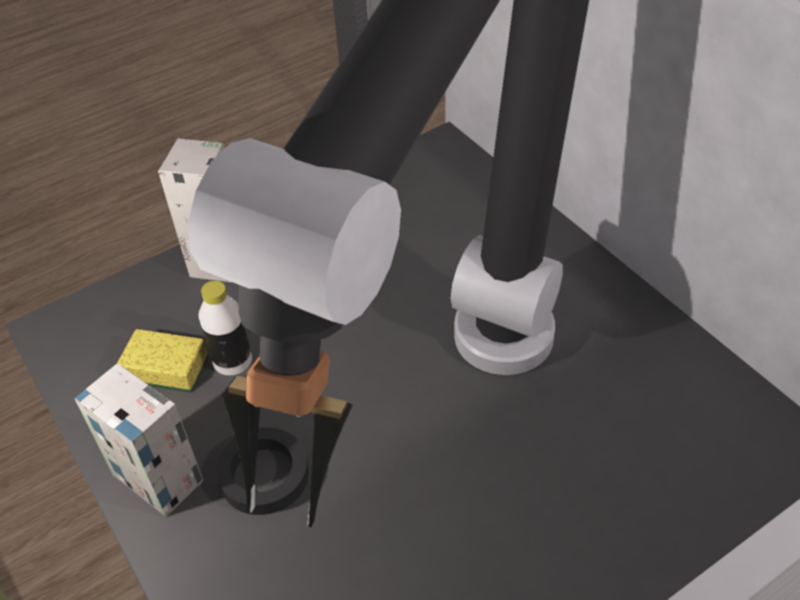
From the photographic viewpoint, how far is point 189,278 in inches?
54.48

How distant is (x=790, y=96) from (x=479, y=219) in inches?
21.89

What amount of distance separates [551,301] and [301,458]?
1.248 feet

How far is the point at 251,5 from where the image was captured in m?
3.585

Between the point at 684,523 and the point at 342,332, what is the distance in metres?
0.515

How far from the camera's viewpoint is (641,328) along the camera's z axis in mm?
1282

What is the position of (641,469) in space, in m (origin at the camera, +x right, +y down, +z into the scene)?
(0.295, 0.207, 1.130)

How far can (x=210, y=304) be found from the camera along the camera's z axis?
3.834ft

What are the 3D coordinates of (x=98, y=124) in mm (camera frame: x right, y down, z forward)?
(-1011, -589, 3100)

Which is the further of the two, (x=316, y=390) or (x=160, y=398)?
(x=160, y=398)

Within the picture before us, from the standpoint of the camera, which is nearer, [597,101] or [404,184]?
[597,101]

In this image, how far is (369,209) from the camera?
0.623 meters

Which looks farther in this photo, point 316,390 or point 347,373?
point 347,373

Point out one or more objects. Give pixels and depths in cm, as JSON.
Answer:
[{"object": "bottle", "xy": [224, 330], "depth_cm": 118.9}]

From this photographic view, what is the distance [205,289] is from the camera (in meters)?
1.170

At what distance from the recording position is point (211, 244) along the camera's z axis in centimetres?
63.6

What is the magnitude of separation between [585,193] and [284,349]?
802mm

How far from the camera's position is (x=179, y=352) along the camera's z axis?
1.237 m
